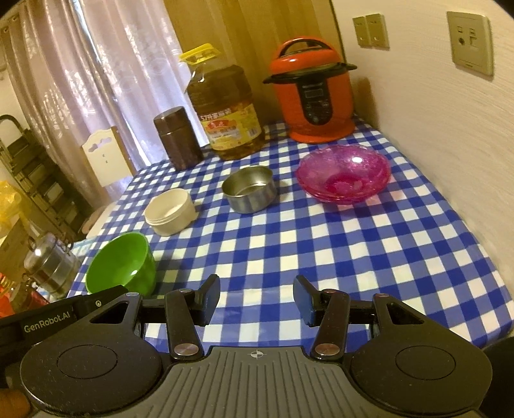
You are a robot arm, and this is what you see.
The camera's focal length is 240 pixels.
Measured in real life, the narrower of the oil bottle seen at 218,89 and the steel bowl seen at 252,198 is the steel bowl.
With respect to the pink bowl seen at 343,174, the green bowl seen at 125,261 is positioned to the left in the frame.
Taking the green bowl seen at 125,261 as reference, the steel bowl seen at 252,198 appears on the right side in the photo.
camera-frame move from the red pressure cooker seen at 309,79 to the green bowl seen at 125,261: 391 mm to the left, 422 mm down and 62 mm back
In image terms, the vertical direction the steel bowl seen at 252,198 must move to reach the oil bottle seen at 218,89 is up.
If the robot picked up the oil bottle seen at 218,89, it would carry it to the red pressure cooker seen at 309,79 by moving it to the right in the frame.
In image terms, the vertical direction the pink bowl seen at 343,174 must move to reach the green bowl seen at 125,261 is down.
